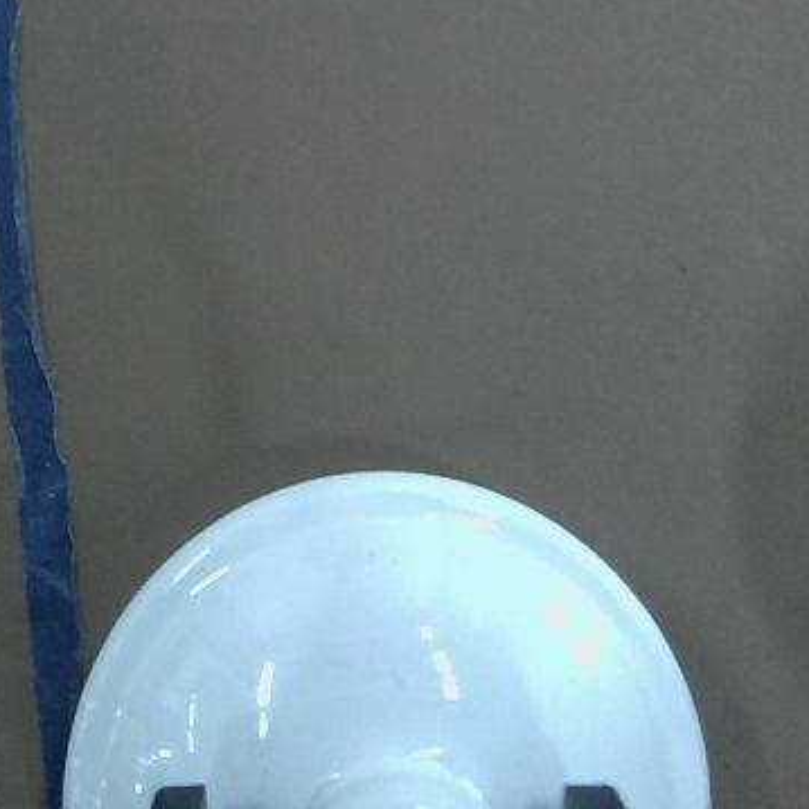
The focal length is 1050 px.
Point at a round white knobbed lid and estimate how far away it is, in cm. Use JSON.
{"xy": [379, 638], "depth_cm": 17.4}
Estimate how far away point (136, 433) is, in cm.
19.2
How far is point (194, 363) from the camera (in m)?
0.193
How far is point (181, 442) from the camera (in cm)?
19.2
